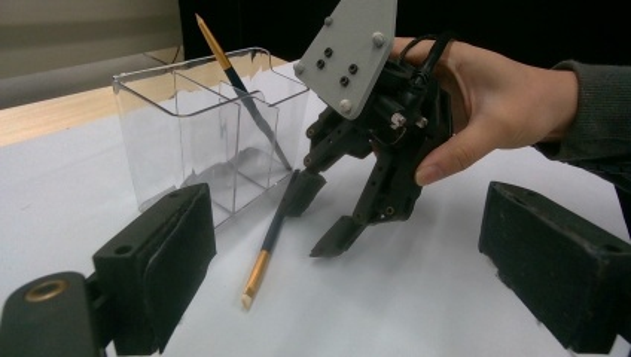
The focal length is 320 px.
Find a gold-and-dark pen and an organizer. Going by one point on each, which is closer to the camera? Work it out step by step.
Gold-and-dark pen: at (219, 55), depth: about 23.4 cm
Organizer: at (204, 130), depth: about 17.9 cm
Comparison: 17.9 < 23.4
Closer: organizer
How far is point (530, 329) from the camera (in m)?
0.222
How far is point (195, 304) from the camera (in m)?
0.191
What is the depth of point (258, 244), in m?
0.235
